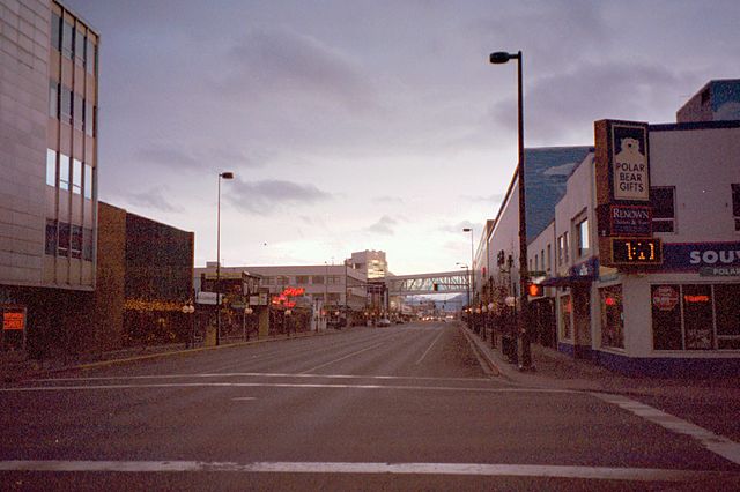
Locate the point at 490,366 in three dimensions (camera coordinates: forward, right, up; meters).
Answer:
(26.67, 5.06, -5.06)

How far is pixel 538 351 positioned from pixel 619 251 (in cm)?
1573

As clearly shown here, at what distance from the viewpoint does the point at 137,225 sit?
140 feet

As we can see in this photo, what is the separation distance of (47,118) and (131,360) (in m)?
12.8

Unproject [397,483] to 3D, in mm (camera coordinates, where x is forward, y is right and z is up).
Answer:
(7883, 336, -2940)

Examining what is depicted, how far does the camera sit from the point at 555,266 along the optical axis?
116 feet

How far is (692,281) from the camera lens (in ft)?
69.8

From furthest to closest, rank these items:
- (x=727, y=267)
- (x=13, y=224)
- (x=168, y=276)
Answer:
(x=168, y=276) > (x=13, y=224) > (x=727, y=267)

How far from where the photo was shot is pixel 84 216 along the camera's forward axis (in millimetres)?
35250

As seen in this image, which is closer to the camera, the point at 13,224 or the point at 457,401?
the point at 457,401

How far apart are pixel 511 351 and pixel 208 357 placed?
52.3ft

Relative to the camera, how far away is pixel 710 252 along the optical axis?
836 inches

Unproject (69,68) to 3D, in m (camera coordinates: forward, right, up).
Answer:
(33.84, -15.94, 9.43)

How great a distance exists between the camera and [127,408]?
558 inches

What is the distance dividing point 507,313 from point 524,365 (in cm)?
3178

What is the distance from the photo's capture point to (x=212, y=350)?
40.7 meters

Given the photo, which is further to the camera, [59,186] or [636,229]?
[59,186]

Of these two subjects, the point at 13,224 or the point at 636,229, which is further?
the point at 13,224

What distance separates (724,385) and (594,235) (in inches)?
314

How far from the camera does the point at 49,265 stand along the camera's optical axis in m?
31.9

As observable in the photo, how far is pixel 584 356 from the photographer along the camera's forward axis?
2953 cm

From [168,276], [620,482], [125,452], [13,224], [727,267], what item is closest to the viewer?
[620,482]

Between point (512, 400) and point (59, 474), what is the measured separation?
10.6 m
